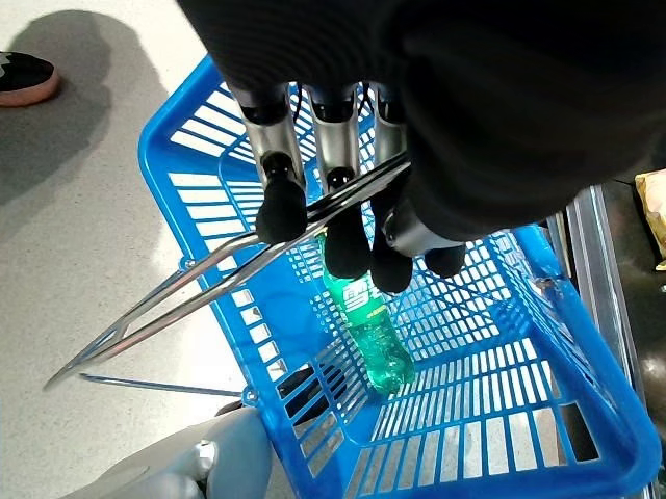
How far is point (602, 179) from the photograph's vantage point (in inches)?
2.61

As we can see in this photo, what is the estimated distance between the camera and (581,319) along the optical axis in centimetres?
20.0

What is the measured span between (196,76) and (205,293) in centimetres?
21.5

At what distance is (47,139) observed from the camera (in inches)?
28.41

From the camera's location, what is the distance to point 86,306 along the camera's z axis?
2.104ft

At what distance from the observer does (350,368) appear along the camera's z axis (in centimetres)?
42.1

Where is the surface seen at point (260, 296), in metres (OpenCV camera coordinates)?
(-0.087, 0.031, 0.354)

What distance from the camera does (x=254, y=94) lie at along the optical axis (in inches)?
3.88

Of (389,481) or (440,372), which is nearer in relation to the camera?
(389,481)

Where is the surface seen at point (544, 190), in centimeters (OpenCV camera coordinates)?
(3.8, -1.5, 6.1)

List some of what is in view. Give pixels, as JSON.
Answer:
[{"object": "green bottle", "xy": [364, 313]}]

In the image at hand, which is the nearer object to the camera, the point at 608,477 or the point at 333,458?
the point at 608,477

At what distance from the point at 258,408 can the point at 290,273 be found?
0.167 meters

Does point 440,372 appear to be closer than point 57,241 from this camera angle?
Yes

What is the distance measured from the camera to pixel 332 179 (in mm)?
138

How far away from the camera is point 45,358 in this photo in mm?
598

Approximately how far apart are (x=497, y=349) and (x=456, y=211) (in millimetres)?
386

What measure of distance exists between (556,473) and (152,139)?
16.91 inches
